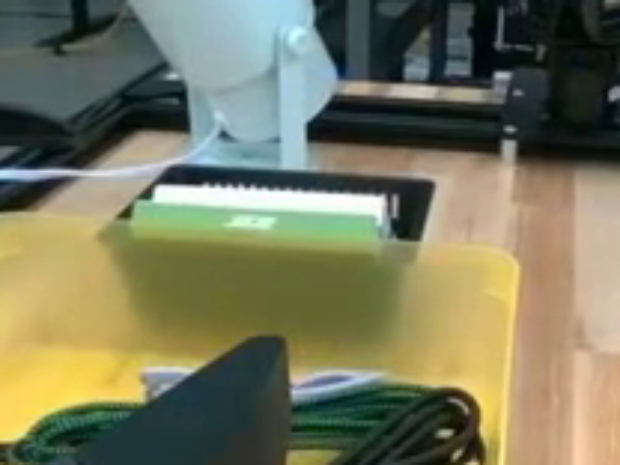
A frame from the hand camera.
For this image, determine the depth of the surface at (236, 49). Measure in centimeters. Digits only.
64.6
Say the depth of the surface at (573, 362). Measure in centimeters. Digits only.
46.6
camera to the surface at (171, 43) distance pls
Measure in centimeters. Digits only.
65.2
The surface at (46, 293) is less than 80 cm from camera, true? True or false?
True.
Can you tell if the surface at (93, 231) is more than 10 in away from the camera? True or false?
True.
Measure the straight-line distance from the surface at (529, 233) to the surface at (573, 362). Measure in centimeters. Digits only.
15.7
